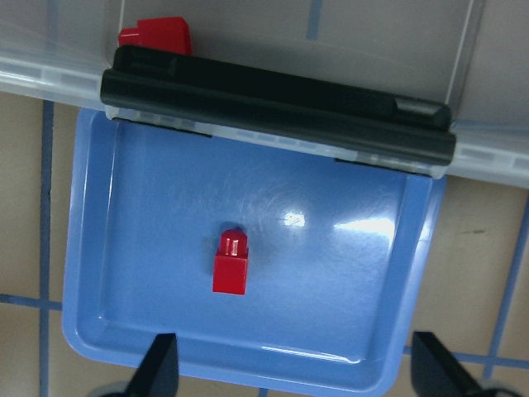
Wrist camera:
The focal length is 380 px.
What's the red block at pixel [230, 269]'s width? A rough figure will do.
about 1 in

